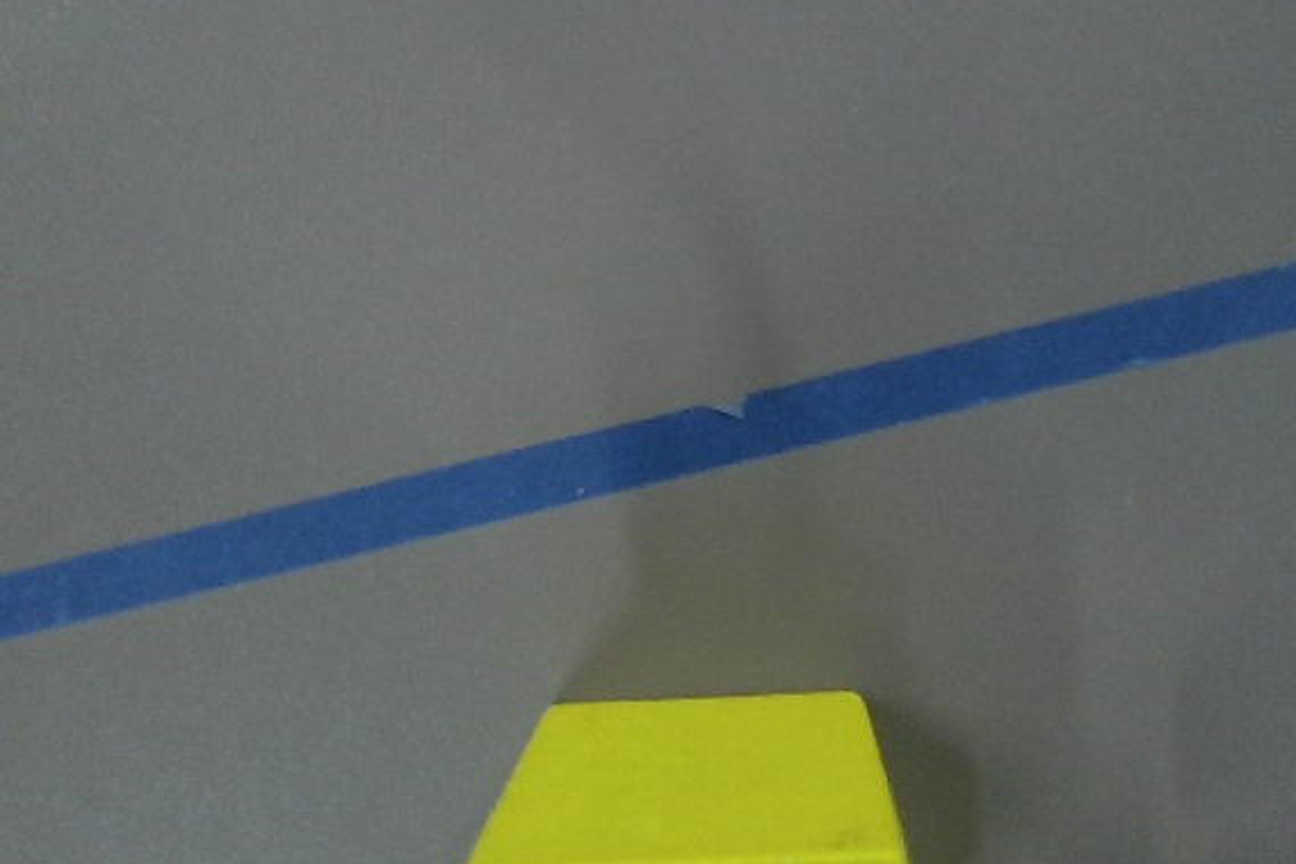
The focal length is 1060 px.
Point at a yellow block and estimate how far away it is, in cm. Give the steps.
Position in the image: (701, 789)
Endpoints: (507, 788), (886, 788)
Size in pixels = 886 - 507 = 379 px
Actual size ≈ 4.8 cm
Distance = focal length * actual size / size in pixels = 1060 * 4.8 / 379 = 13.4 cm
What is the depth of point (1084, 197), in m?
0.16
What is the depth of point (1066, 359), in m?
0.16
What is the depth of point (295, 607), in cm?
16.3
